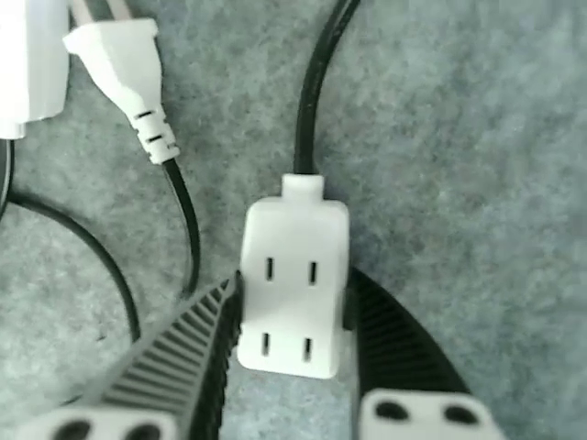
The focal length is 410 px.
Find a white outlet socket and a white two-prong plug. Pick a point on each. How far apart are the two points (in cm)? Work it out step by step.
White outlet socket: pixel (293, 303), depth ≈ 11.3 cm
White two-prong plug: pixel (115, 55), depth ≈ 10.7 cm
Offset across the image ≈ 8.0 cm
Depth offset = 11.3 − 10.7 = 0.6 cm
Straight-line distance = √(offset across the image² + depth offset²) = √(8.0² + 0.6²) = 8.0 cm
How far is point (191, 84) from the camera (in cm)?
12.4
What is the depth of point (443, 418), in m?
0.072
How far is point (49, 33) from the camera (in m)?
0.115
